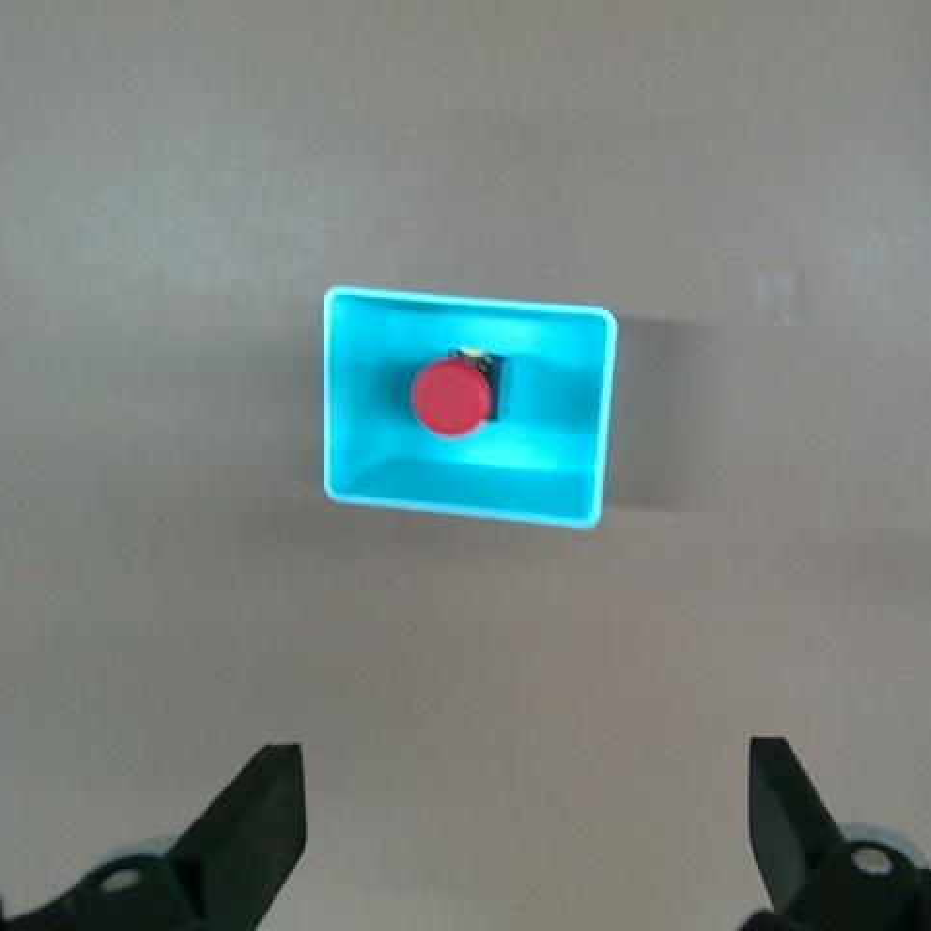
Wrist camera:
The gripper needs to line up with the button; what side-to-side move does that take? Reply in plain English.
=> Measured sideways from the fingers, the position of the button is 51 mm left.
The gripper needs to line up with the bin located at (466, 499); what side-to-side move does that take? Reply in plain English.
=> Measured sideways from the fingers, the position of the bin is 49 mm left.
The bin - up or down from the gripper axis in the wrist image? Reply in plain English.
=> In the camera picture, the vertical way to aim at the bin is up.
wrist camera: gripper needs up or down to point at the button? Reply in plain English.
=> In this camera frame, the fingers aim at the button once they move up.
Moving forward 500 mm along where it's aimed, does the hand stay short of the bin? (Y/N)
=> N
